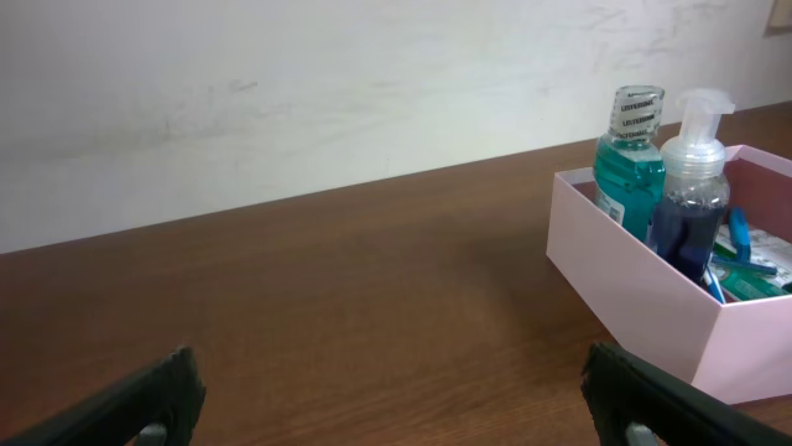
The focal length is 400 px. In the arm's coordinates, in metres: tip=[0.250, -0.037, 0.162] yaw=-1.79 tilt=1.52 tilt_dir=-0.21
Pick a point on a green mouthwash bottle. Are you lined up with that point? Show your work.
Green mouthwash bottle: at (628, 166)
Spot straight below the gripper: below the picture
Gap right in the picture ≈ 0.165 m
Gap up in the picture ≈ 0.209 m
Picture right, in the arm's axes = (cos(yaw), sin(yaw)) = (cos(-1.79), sin(-1.79)) = (-0.217, -0.976)
Picture up, in the arm's axes = (-sin(yaw), cos(yaw)) = (0.976, -0.217)
Move = gap right × picture right + gap up × picture up = 0.165 × (-0.217, -0.976) + 0.209 × (0.976, -0.217) = (0.168, -0.206) m
Goal = tip + move = (0.250, -0.037) + (0.168, -0.206) = (0.418, -0.243) m
Length of the move = √(0.168² + (-0.206)²) = 0.266 m
Lined up (within 0.02 m)? 0.266 ≥ 0.02, so no
